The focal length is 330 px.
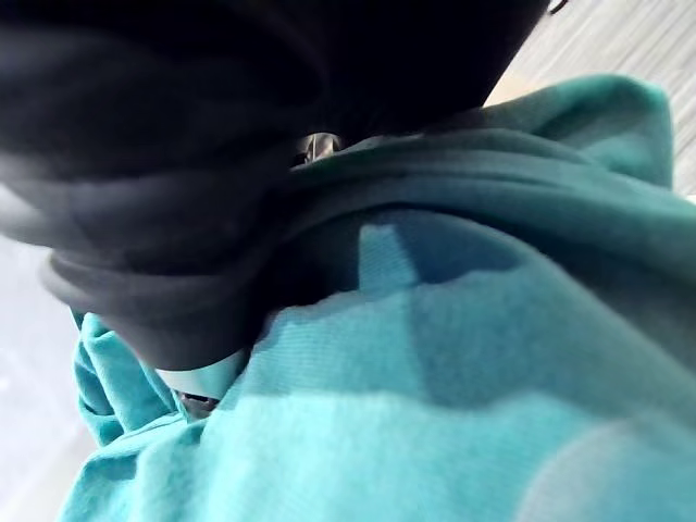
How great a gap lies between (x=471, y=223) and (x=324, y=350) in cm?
3.7

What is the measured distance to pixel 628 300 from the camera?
0.200 ft

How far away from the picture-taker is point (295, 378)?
6.3cm

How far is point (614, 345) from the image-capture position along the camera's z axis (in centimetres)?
5.2

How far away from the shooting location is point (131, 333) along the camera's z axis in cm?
6.3

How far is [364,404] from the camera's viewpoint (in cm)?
5.7

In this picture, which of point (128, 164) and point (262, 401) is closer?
point (128, 164)

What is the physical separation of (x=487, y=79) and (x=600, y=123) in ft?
0.107

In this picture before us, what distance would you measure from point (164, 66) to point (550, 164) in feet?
0.223

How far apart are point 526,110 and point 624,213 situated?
3.1 cm

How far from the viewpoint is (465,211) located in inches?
2.56

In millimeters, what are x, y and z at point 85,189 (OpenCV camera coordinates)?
(-31, -10, 41)

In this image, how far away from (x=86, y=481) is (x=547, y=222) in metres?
0.127

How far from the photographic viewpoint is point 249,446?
0.201 ft

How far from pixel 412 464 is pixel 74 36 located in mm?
65

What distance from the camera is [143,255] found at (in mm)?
50

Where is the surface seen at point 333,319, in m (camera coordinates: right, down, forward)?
(-0.001, 0.009, 0.063)

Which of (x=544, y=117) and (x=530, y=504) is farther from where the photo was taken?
(x=544, y=117)

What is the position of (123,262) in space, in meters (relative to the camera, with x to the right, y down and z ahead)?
(-0.034, -0.002, 0.052)

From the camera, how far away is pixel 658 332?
2.28 inches
